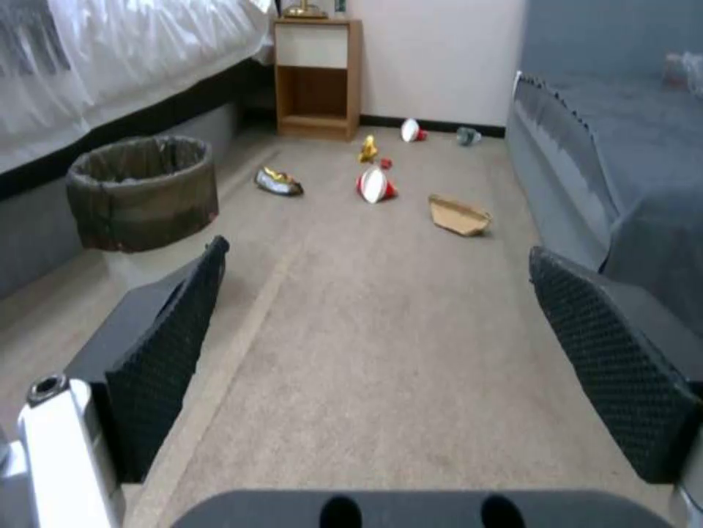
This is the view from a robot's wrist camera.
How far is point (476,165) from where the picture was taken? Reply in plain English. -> Measured from the camera, point (476,165) is 62.4 inches away.
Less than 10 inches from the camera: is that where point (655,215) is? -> No
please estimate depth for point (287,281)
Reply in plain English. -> Looking through the camera, point (287,281) is about 34.6 inches away.
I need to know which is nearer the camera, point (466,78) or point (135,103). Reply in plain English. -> Of point (135,103) and point (466,78), the one nearer the lens is point (135,103).
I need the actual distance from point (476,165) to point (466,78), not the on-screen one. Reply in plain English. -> The distance separating point (476,165) and point (466,78) is roughly 19.2 inches.
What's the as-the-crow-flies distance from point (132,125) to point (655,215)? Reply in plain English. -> Going straight from point (132,125) to point (655,215) covers 48.5 inches.
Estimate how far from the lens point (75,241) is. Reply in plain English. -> The camera sees point (75,241) at a depth of 37.1 inches.
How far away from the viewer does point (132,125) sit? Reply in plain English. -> Looking through the camera, point (132,125) is about 40.6 inches away.
